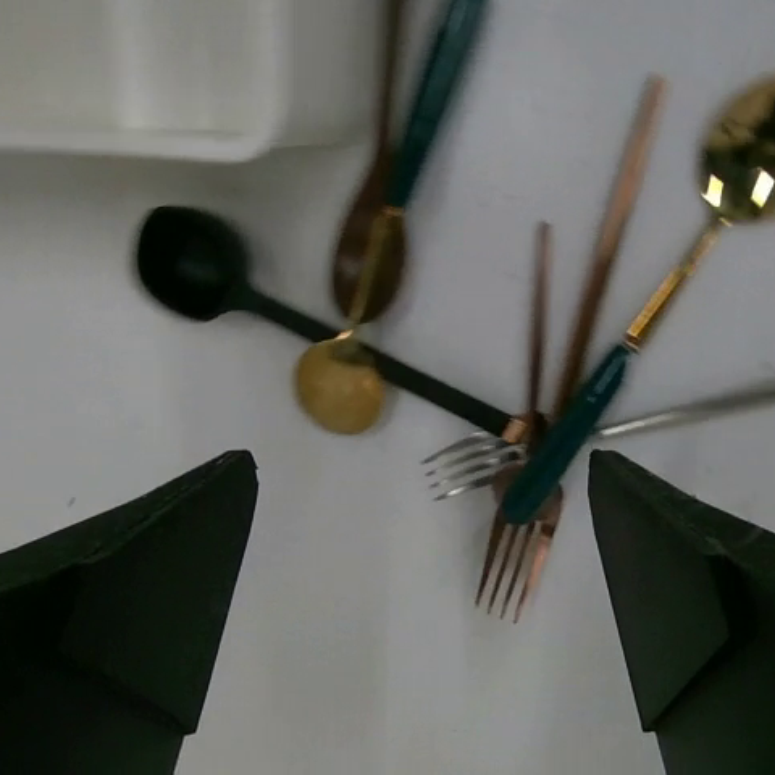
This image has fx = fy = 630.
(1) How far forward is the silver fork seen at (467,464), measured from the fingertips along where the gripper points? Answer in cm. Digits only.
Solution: 6.6
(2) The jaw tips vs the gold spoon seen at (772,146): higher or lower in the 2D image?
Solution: lower
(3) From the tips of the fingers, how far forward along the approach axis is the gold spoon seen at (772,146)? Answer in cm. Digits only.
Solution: 11.1
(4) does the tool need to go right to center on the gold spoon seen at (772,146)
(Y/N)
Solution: Y
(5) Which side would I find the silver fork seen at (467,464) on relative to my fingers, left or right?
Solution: right
